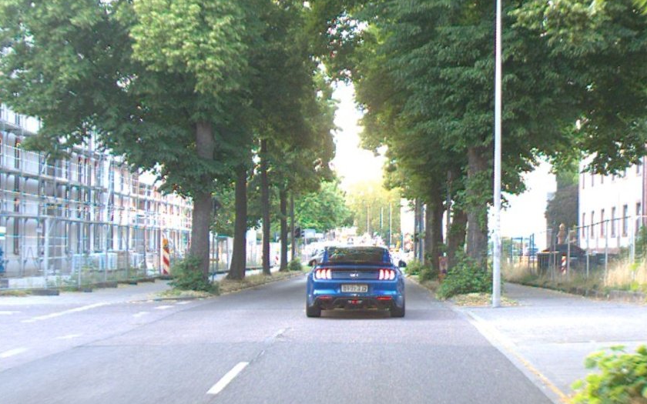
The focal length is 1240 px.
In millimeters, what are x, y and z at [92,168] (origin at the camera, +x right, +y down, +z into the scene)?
(-13818, -1898, 75762)

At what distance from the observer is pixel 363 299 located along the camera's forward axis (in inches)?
903

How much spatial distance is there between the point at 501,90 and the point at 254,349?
62.2 feet

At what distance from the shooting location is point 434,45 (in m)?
33.4

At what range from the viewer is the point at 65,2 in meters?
35.1

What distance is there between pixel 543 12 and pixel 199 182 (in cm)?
1385

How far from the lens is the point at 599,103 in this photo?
1405 inches

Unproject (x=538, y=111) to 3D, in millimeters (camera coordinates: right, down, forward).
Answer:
(5726, -2297, 32836)

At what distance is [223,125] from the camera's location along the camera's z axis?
135 feet

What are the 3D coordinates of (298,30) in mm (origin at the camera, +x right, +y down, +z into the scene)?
(-944, -6262, 48002)

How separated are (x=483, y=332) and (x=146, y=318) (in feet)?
26.1

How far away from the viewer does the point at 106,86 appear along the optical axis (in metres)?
38.3

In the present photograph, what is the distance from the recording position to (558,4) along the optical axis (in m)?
28.7

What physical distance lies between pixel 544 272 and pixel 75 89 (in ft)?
70.7

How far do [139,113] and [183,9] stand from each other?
321 inches

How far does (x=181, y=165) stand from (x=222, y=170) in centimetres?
125

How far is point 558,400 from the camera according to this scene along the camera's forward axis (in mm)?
11556

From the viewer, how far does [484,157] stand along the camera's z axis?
3477 centimetres
